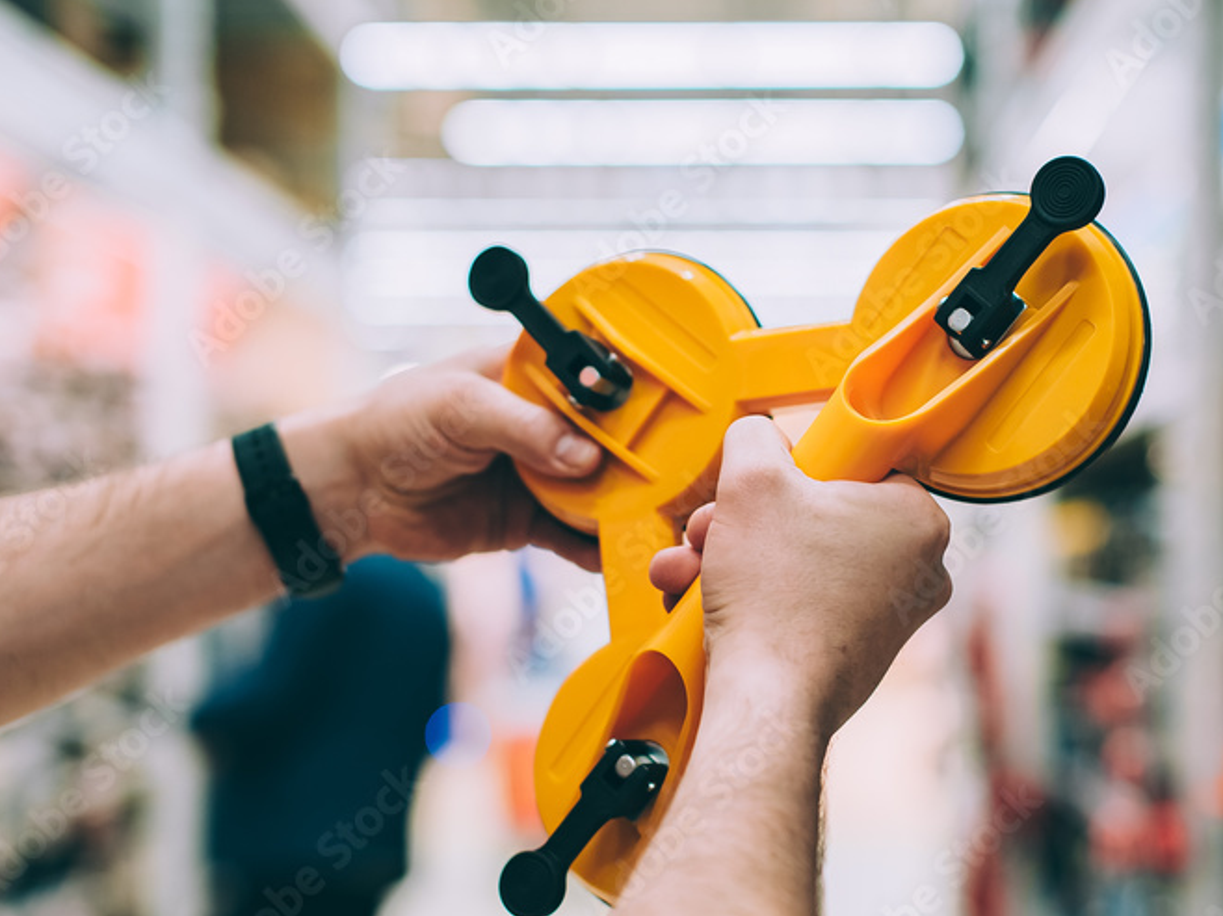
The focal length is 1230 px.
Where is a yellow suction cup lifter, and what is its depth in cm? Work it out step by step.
Location: (894, 392)
Edge pixels: (504, 872), (1101, 181)
Size in the image = sqrt((1101 - 504)^2 + (872 - 181)^2) = 913 px
True size: about 30.0 cm
Distance = focal length * true size / size in the image = 1230 * 30.0 / 913 = 40.4 cm
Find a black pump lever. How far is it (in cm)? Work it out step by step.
Location: (1017, 255)
Edge pixels: (954, 350), (1088, 164)
Size in the image = sqrt((1088 - 954)^2 + (350 - 164)^2) = 229 px
True size: about 7.1 cm
Distance = focal length * true size / size in the image = 1230 * 7.1 / 229 = 38.1 cm
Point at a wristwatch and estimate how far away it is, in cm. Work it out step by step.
Location: (285, 515)
Edge pixels: (248, 431), (320, 593)
Size in the image = sqrt((320 - 248)^2 + (593 - 431)^2) = 177 px
True size: about 7.3 cm
Distance = focal length * true size / size in the image = 1230 * 7.3 / 177 = 50.7 cm
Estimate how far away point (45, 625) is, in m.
0.489
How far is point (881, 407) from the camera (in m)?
0.403
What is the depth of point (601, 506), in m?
0.457
